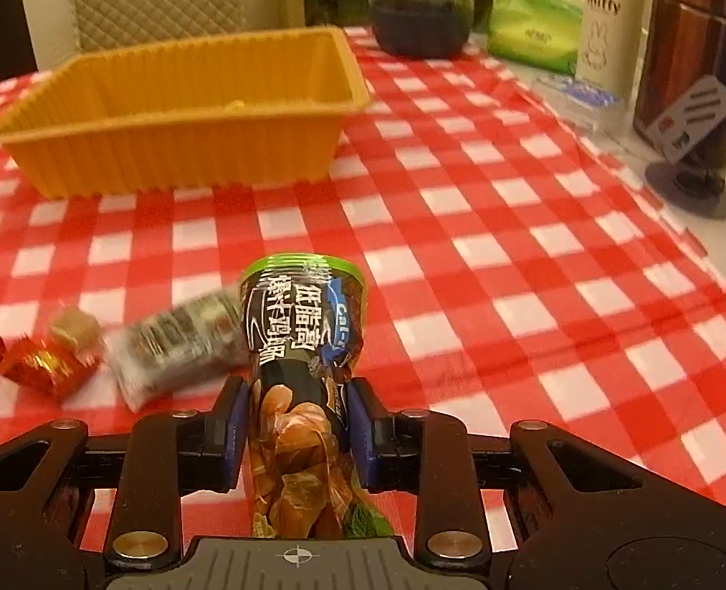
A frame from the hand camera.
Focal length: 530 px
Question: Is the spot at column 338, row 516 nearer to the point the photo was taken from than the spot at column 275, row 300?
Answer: Yes

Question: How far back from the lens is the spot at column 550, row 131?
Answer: 16.7 in

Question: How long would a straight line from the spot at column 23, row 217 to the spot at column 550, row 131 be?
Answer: 16.9 in

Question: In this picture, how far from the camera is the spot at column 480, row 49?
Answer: 24.3 in

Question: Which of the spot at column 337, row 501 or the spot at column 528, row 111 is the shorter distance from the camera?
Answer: The spot at column 337, row 501

